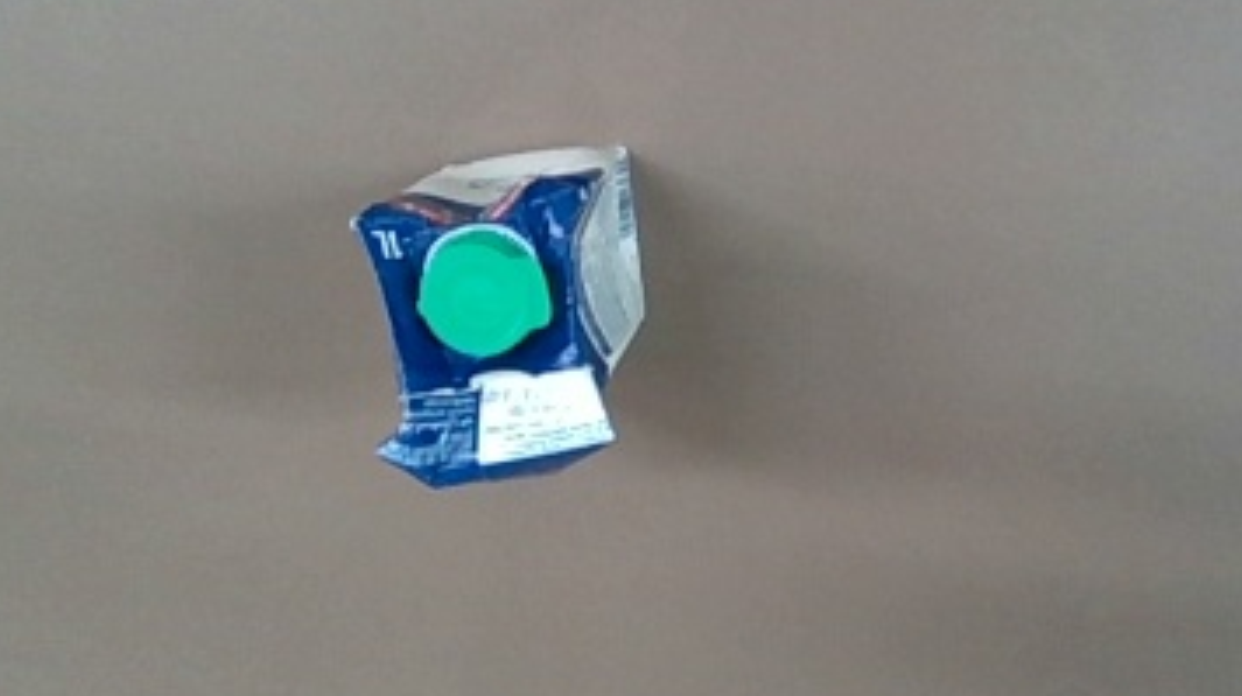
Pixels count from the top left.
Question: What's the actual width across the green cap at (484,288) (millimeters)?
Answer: 33 mm.

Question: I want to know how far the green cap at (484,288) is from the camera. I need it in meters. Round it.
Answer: 0.35 m.

